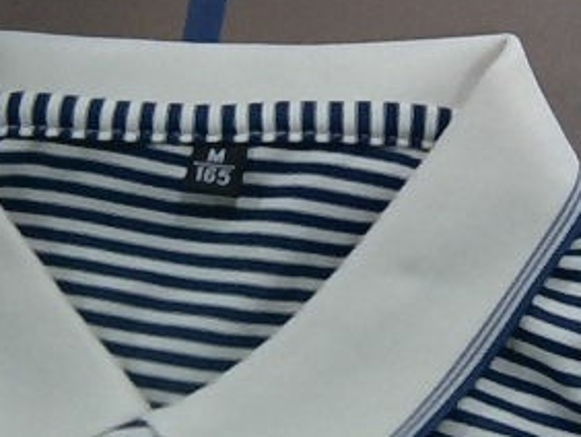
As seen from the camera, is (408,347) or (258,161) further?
(258,161)

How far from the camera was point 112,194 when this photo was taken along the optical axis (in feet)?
0.802

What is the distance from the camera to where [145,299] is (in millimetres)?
237

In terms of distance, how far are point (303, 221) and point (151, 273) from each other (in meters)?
0.040

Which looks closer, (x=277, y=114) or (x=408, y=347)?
(x=408, y=347)

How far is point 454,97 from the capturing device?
0.769ft

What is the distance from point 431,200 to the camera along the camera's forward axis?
8.93 inches

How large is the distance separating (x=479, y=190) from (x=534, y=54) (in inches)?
1.77

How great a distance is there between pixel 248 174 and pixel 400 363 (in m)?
0.061

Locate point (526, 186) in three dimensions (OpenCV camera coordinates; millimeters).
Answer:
(56, -8, 222)

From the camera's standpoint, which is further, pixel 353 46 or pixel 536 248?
pixel 353 46

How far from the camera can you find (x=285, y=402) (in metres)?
0.219

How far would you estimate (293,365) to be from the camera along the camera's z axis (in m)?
0.223

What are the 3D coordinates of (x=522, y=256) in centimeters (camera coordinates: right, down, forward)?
(5.4, 0.9, 21.9)

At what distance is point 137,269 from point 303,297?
0.042m

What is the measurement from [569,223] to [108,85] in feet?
0.395

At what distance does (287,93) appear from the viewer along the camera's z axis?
241mm

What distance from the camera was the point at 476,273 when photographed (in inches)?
8.68

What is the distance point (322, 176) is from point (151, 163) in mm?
43

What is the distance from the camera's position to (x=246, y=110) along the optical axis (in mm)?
242

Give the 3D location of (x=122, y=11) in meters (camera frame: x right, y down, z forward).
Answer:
(-0.045, -0.056, 0.261)
